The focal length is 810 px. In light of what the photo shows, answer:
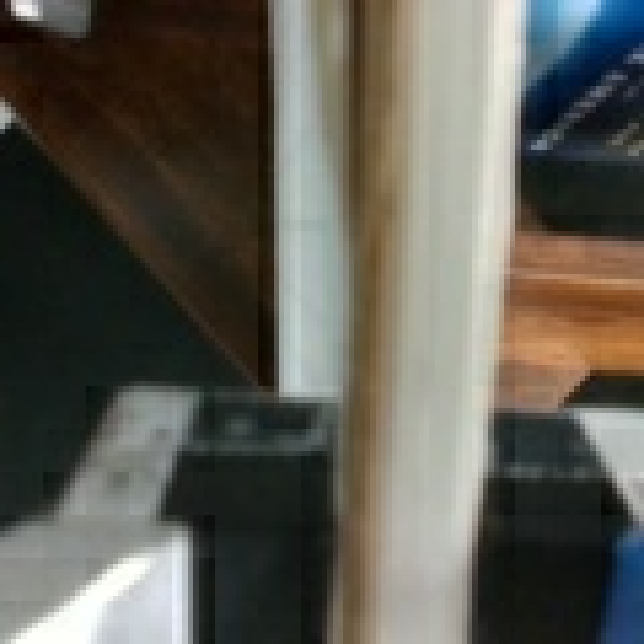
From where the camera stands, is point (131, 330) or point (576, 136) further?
point (131, 330)

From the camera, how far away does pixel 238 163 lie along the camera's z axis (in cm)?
36.4

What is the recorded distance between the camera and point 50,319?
607mm

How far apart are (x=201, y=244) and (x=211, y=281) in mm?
17

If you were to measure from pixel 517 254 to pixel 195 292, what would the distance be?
18.3cm

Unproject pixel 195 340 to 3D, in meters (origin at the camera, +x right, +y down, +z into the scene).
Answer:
(-0.114, -0.005, 0.609)

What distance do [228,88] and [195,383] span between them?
0.29m

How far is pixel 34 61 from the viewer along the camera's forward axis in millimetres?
360

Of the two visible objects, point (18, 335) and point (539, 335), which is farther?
point (18, 335)

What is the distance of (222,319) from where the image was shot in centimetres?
35.8

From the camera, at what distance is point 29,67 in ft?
1.18

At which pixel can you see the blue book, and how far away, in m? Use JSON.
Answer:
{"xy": [593, 93], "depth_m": 0.334}

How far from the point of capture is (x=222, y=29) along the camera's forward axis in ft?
1.20

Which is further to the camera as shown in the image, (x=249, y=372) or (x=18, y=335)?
(x=18, y=335)

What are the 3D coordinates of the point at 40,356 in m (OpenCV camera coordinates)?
(-0.230, 0.007, 0.613)

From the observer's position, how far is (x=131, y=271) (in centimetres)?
60.2

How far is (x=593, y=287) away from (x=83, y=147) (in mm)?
238

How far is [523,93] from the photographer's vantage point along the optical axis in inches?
13.18
